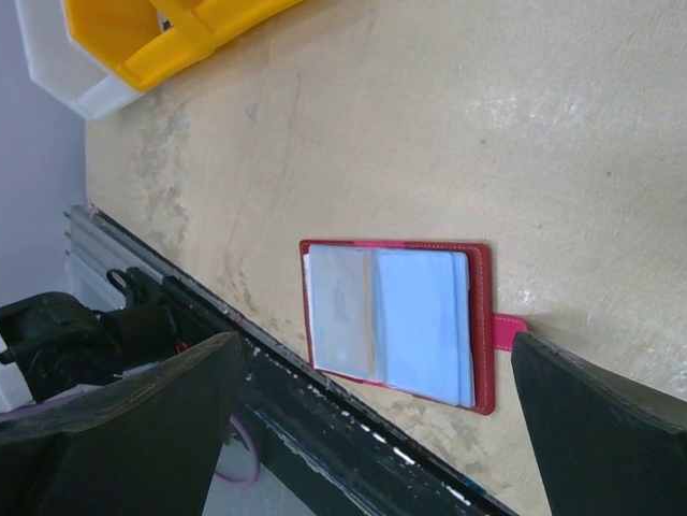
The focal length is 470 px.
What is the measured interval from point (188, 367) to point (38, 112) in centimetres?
64.6

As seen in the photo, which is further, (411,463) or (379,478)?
(379,478)

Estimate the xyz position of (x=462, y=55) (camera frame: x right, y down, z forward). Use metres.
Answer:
(0.066, -0.112, 0.254)

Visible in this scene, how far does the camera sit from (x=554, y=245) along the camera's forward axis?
23.4 cm

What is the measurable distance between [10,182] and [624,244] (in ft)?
2.29

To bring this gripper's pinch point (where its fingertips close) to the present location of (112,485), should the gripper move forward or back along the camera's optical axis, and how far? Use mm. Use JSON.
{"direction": "back", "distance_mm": 68}

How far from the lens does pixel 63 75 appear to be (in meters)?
0.51

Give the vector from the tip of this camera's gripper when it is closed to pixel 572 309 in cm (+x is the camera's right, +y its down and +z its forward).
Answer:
(10.9, -0.2, 8.5)

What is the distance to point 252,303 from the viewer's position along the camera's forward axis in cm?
42.7

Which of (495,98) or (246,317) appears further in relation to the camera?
(246,317)

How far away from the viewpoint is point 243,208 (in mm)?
413

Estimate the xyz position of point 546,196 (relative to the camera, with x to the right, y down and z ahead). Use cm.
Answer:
(10.5, -3.2, 23.4)

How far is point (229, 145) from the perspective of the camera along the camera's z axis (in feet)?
1.36

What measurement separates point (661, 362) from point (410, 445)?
0.18 metres

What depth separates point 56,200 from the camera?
2.195 ft

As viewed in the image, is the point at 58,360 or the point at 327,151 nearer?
the point at 327,151

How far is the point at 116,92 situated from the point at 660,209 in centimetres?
46.4

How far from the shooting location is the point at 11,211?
0.64m

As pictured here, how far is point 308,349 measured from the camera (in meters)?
0.38

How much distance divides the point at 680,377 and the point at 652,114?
0.12m

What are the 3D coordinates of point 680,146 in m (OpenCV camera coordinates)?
(0.147, -0.048, 0.191)

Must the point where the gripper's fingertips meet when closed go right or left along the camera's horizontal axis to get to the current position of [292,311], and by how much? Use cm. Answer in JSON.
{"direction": "left", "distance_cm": 5.1}

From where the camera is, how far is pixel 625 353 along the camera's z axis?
0.22 meters

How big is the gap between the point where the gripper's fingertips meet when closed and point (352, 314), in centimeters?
18.4

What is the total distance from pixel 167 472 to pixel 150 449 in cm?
1.1

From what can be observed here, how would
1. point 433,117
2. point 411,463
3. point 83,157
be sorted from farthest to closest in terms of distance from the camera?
point 83,157
point 411,463
point 433,117

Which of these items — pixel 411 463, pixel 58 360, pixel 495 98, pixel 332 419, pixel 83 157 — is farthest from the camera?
pixel 83 157
